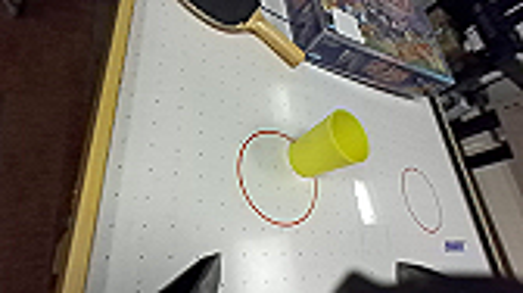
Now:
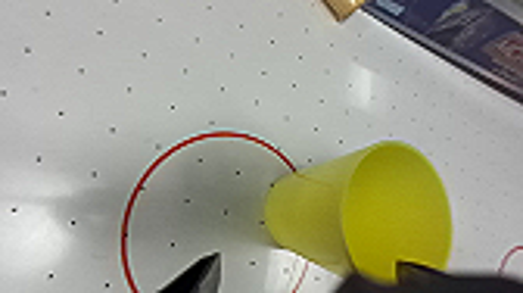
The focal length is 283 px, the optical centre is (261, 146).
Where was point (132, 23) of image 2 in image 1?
[212, 87]
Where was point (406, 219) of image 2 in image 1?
[352, 147]
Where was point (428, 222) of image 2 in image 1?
[360, 144]
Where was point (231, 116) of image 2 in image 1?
[263, 123]
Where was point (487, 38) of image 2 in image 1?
[362, 64]
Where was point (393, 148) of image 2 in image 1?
[340, 119]
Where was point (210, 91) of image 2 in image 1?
[252, 113]
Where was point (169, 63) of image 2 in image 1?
[232, 103]
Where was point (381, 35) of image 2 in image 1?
[313, 71]
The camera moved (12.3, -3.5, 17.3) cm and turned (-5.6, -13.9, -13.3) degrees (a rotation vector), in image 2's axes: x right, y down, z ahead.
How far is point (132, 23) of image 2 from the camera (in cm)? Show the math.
Same point in image 1: (212, 87)
Lens distortion: small
Corrected for the turn = (212, 87) rotated by (5.6, 13.9, 13.3) degrees = (299, 56)
Parallax in x = 299 - 132 = 167 px
Pixels from centre = 299 - 261 = 38 px
Depth = (focal length · move right - pixels from centre · move ahead) / parallax = (283 · 12.3 - 38 · 17.3) / 167 = (3480.9 - 657.4) / 167 = 2823.5 / 167 = 16.9 cm
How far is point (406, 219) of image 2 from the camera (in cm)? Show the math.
Same point in image 1: (352, 147)
Lens distortion: small
Corrected for the turn = (352, 147) rotated by (5.6, 13.9, 13.3) degrees = (436, 150)
Parallax in y = 150 - 219 = -69 px
Pixels from centre = 150 - 146 = 4 px
Depth = (focal length · move down - pixels from centre · move ahead) / parallax = (283 · (-3.5) - 4 · 17.3) / (-69) = (-990.5 - 69.2) / (-69) = -1059.7 / (-69) = 15.4 cm
